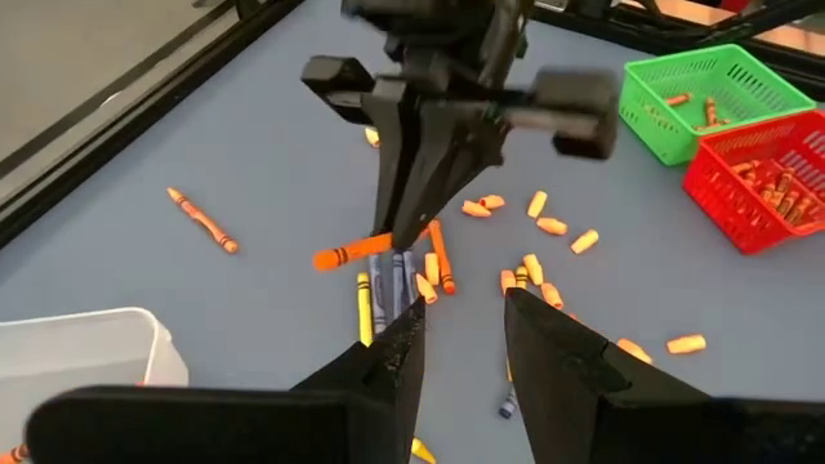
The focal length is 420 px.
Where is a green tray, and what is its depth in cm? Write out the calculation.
Location: (717, 72)
Endpoints: (628, 124), (764, 67)
Apparent size = √((764 - 628)² + (124 - 67)²) = 147 px
Real size ≈ 15.4 cm
Distance = focal length × real size / apparent size = 420 × 15.4 / 147 = 44.0 cm
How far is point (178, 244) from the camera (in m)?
0.340
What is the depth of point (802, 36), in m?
0.594
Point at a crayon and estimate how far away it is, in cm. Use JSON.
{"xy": [224, 240], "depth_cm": 33.7}
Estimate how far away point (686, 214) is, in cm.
39.4
